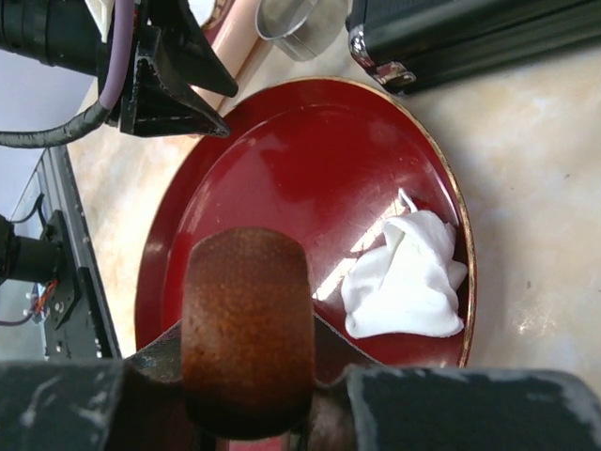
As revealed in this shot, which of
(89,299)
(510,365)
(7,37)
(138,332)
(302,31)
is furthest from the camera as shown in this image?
(89,299)

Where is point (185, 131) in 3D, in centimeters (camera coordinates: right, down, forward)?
(-9.4, -7.7, 32.4)

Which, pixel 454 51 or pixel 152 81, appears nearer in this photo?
pixel 454 51

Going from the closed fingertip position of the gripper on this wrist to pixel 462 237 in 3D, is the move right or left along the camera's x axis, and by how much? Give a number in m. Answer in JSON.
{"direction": "right", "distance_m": 0.098}

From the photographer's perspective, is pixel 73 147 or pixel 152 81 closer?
pixel 152 81

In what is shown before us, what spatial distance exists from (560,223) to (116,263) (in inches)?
17.29

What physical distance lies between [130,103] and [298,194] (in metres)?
0.134

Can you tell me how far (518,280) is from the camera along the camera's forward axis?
0.673 ft

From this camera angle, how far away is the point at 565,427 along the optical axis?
0.033 m

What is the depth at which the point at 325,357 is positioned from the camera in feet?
0.261

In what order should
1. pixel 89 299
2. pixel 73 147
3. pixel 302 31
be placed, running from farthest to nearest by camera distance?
pixel 73 147 → pixel 89 299 → pixel 302 31

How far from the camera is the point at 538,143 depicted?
0.214 metres

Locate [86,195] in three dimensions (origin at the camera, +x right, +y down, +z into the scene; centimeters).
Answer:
(-31.7, -4.4, 57.7)

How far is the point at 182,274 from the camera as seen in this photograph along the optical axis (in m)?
0.373

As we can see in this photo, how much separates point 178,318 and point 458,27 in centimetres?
30.3

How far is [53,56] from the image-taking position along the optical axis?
0.808 feet

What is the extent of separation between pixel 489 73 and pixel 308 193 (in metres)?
0.133

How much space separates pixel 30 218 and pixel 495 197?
77.9 cm

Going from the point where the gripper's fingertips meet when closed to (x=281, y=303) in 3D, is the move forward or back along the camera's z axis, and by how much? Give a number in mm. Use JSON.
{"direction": "back", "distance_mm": 84}

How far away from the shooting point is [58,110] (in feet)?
2.380

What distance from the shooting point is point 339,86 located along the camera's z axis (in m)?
0.278

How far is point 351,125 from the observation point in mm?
287

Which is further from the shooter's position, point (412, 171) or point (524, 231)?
point (412, 171)

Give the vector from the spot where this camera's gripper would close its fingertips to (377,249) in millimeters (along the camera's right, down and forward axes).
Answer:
(59, -8, 85)

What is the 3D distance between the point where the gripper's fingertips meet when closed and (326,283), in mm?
126

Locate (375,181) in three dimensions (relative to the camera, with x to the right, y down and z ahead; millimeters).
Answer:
(47, -28, 265)

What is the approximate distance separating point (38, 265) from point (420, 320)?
20.86 inches
